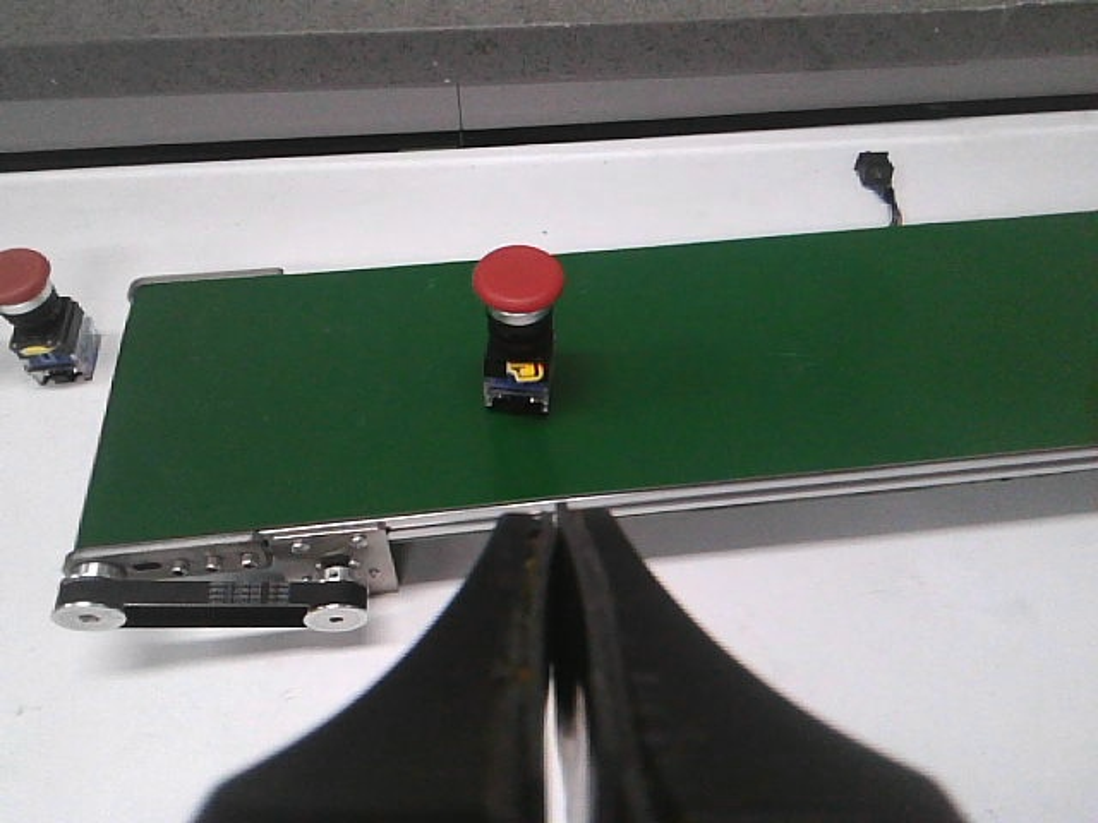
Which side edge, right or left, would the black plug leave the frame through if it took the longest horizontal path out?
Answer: left
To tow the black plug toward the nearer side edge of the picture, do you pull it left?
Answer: no
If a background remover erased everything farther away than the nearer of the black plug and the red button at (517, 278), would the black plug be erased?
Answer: yes
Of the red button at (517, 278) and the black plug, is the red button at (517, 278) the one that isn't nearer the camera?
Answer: no
